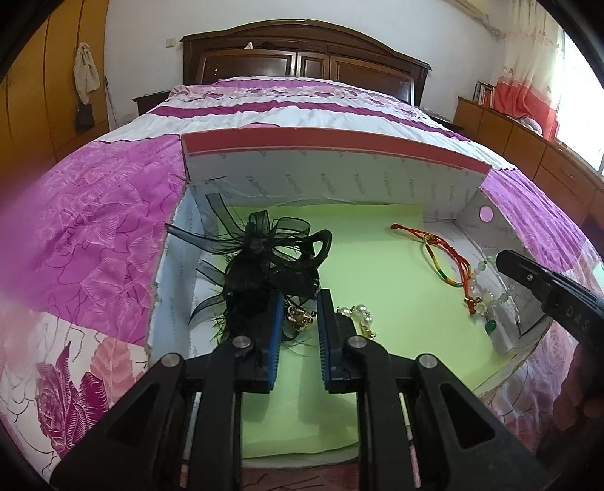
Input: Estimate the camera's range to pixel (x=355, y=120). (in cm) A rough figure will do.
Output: 57 cm.
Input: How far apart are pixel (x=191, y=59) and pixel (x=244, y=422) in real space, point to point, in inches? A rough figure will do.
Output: 81 in.
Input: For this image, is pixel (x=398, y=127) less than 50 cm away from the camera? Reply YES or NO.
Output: NO.
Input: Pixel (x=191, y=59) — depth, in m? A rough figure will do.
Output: 1.25 m.
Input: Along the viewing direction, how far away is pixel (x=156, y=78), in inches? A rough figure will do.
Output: 52 in.
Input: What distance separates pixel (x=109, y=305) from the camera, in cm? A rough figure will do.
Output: 12 cm.
